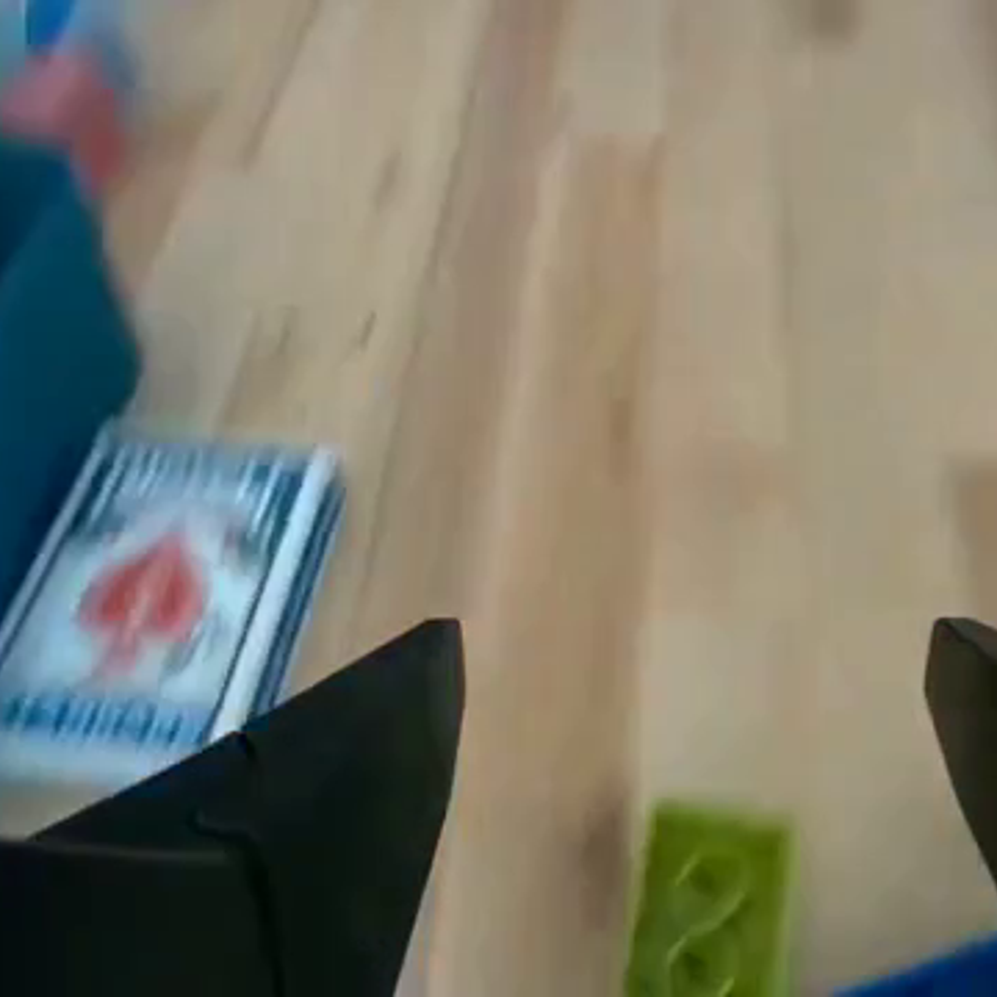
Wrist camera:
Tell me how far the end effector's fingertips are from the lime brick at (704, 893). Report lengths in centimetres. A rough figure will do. 11 cm in a straight line.
